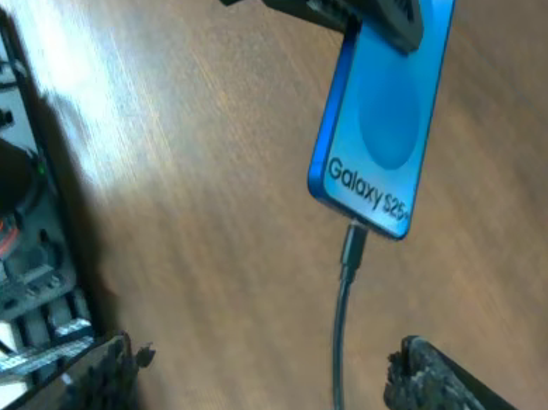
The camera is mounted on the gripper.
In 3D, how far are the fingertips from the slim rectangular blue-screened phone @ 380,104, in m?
That's about 0.139 m.
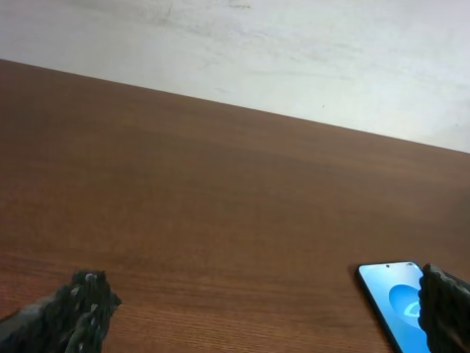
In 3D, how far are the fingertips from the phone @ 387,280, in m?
That's about 0.267 m.
